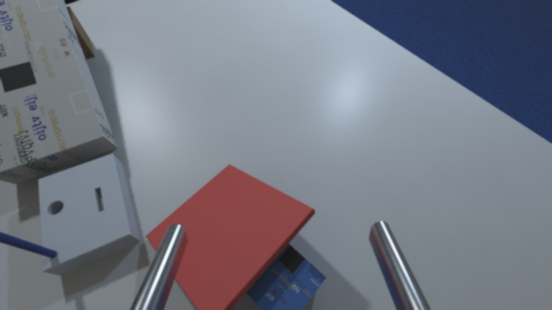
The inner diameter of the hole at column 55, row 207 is 0.5 inches.
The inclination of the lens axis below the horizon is 58 deg.
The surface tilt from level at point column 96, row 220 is 0 deg.
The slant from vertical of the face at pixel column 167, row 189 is 90 deg.
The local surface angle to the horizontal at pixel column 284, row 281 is 0 deg.
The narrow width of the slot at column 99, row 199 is 0.2 inches.
